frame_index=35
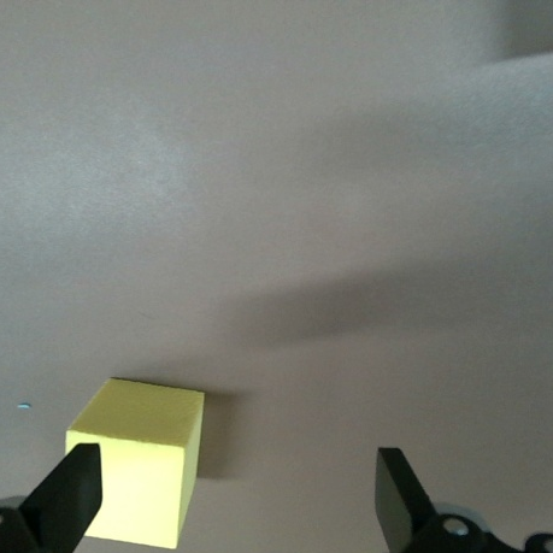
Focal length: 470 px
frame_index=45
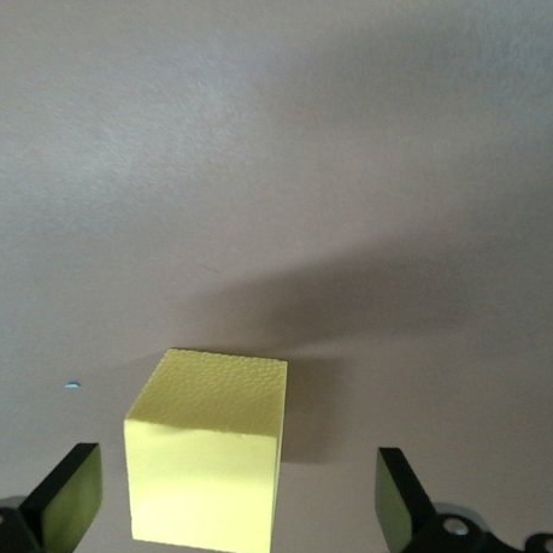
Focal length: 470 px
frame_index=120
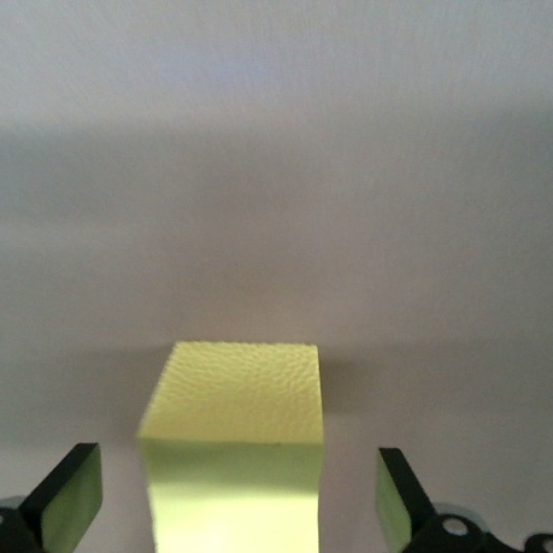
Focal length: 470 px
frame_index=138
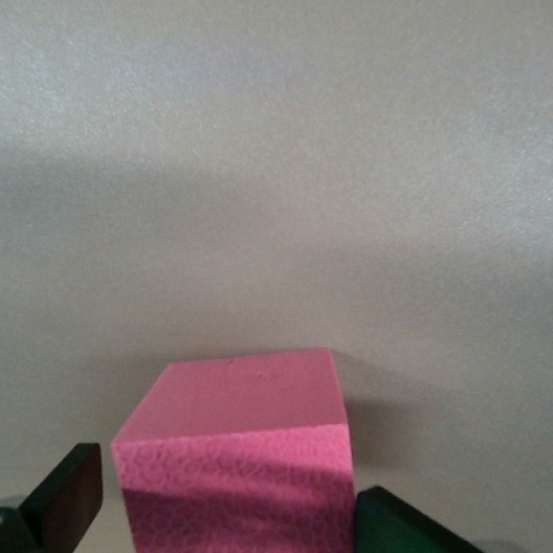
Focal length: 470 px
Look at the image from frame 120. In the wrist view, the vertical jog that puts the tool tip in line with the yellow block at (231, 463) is 1.3 cm up.
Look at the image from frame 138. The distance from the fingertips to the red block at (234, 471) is 5.5 cm.
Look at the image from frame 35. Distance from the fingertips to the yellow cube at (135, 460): 9.0 cm.
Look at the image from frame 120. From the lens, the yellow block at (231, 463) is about 14.1 cm away.
